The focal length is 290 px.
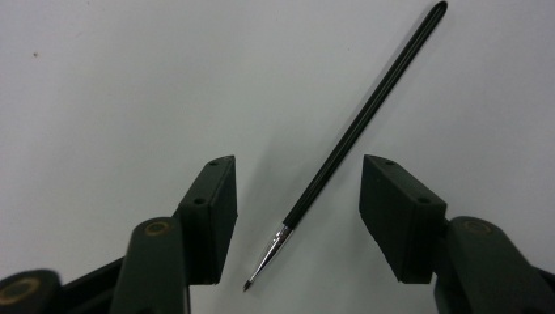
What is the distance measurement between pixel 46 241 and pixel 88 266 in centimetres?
2.4

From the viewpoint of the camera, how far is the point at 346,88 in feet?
0.400

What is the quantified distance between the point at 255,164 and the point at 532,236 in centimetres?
11.9

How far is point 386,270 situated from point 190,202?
94 mm

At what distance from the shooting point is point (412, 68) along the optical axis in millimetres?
119

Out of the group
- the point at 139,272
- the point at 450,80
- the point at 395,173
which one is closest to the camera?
the point at 139,272

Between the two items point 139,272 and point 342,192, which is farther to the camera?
point 342,192

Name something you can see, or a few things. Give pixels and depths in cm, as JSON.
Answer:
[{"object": "thin black brush", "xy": [354, 131], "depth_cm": 12.1}]

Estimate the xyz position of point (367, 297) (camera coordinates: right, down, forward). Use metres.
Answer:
(0.039, 0.061, 0.123)

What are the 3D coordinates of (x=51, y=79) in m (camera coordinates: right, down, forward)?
(-0.108, -0.037, 0.135)

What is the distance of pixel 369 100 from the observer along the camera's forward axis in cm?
12.1

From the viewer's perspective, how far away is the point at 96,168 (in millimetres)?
134

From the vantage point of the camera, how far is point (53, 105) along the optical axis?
0.442 feet

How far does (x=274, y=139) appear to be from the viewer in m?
0.125

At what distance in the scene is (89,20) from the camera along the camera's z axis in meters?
0.132

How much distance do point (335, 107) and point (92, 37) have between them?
118mm

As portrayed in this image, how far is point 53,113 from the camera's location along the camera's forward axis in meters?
0.135

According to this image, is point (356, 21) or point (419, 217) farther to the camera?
point (356, 21)
